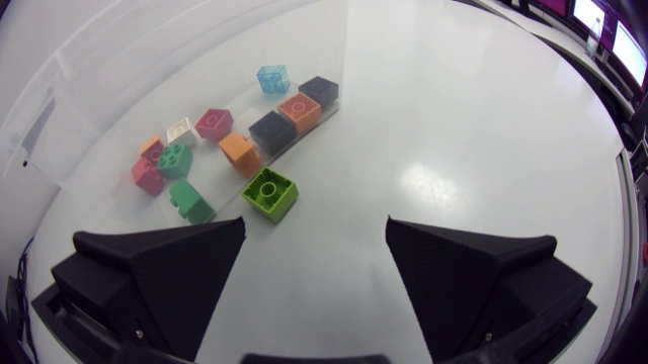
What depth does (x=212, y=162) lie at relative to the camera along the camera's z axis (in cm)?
15.4

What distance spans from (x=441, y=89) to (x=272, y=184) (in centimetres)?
23.9

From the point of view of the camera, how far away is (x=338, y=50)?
7.38 inches

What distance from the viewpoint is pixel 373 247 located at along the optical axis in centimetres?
15.7

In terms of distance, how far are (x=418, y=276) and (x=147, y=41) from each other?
0.148m

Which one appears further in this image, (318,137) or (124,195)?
(318,137)

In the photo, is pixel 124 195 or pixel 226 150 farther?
pixel 226 150

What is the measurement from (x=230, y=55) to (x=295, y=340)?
187 mm

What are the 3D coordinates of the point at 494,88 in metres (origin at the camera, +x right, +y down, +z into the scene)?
(0.265, -0.113, 0.247)

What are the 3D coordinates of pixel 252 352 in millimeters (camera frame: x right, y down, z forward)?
(-44, 134, 119)

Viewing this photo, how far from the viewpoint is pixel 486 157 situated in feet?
0.607

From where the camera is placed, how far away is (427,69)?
283 millimetres

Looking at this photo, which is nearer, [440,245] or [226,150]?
[440,245]

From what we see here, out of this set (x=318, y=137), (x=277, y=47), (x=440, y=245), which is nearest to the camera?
(x=440, y=245)

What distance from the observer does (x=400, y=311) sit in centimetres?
12.5

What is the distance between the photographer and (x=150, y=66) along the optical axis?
8.0cm

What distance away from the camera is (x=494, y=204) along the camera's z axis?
0.156 metres

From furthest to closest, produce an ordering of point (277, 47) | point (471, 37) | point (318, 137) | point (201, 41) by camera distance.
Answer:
point (471, 37), point (318, 137), point (277, 47), point (201, 41)

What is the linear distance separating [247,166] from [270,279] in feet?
0.310

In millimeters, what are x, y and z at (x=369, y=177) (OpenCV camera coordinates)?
(47, 11, 193)

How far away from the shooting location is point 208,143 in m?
0.141

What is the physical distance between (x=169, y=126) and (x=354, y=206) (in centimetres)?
14.4

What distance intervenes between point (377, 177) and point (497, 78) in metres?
0.292
